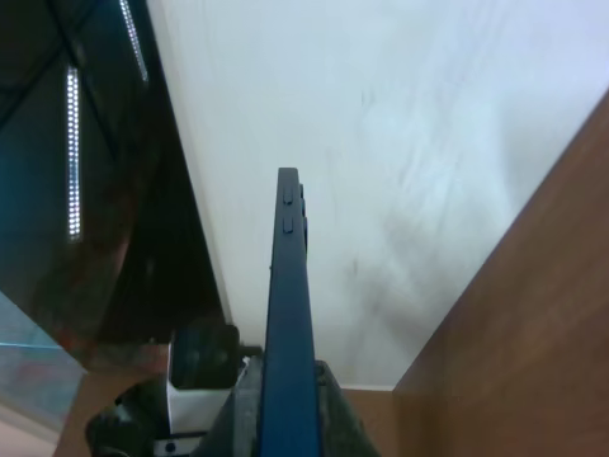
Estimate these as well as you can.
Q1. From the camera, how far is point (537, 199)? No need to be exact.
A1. Point (537, 199) sits 43cm from the camera.

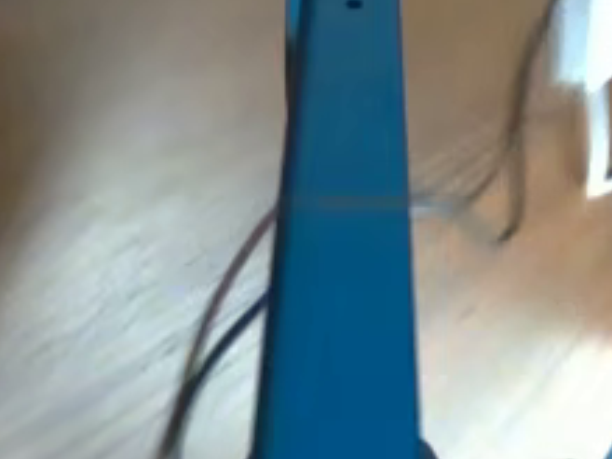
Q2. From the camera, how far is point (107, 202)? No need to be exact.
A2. Point (107, 202) sits 27cm from the camera.

